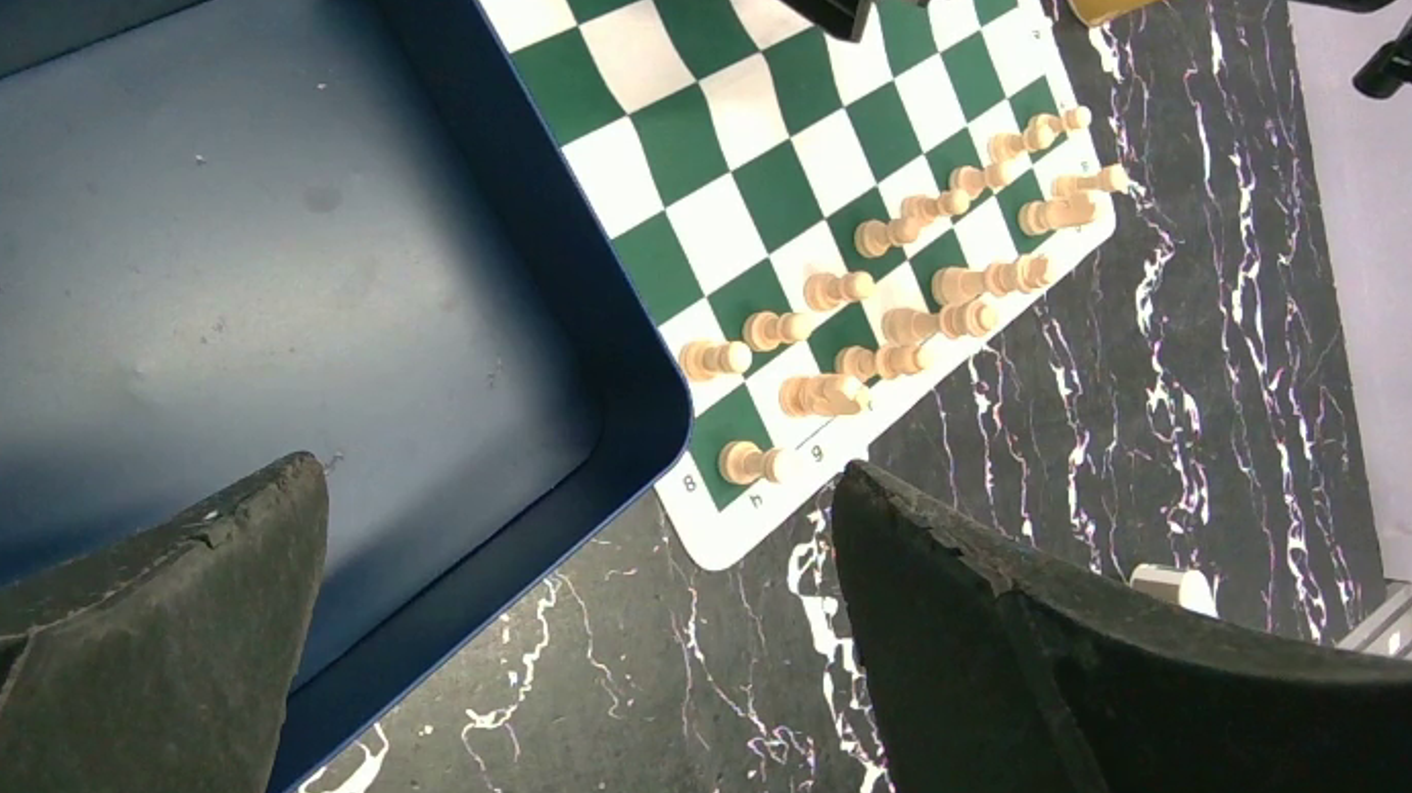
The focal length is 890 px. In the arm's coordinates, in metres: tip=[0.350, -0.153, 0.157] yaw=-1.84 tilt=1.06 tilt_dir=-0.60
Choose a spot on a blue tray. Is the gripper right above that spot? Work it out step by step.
Blue tray: pixel (170, 234)
Spot straight below the gripper: (347, 463)
Offset right in the image ≈ -0.053 m
Offset up in the image ≈ 0.064 m
Image right, in the arm's axes = (cos(yaw), sin(yaw)) = (cos(-1.84), sin(-1.84)) = (-0.266, -0.964)
Image up, in the arm's axes = (-sin(yaw), cos(yaw)) = (0.964, -0.266)
Move = offset right · image right + offset up · image up = -0.053 · (-0.266, -0.964) + 0.064 · (0.964, -0.266) = (0.076, 0.034) m
Target = tip + move = (0.350, -0.153) + (0.076, 0.034) = (0.426, -0.119) m
Distance to move = √(0.076² + 0.034²) = 0.083 m
Lined up (within 0.02 m)? 0.083 ≥ 0.02, so no
